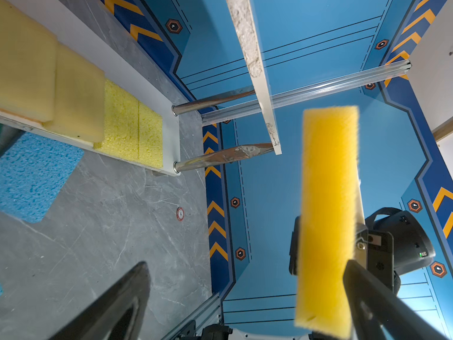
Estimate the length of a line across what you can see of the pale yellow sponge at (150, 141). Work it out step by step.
Actual span: about 12.3 cm
Opposite edges: (150, 166), (151, 109)
Apparent span = sqrt((151 - 150)^2 + (166 - 109)^2) = 57 px
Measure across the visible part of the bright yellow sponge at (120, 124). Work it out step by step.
Actual span: about 12.3 cm
Opposite edges: (115, 156), (126, 91)
Apparent span = sqrt((126 - 115)^2 + (156 - 91)^2) = 66 px
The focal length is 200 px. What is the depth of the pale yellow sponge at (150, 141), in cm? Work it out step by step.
Depth = focal length * actual span / apparent span = 200 * 12.3 / 57 = 43.2 cm
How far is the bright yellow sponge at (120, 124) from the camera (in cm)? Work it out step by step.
Depth = focal length * actual span / apparent span = 200 * 12.3 / 66 = 37.3 cm
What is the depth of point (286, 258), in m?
0.780
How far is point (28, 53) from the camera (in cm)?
23.1
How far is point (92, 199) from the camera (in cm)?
36.5
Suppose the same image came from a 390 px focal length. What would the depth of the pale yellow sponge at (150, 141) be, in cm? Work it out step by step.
Depth = focal length * actual span / apparent span = 390 * 12.3 / 57 = 84.2 cm
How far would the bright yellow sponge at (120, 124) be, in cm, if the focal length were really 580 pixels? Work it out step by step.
Depth = focal length * actual span / apparent span = 580 * 12.3 / 66 = 108.1 cm
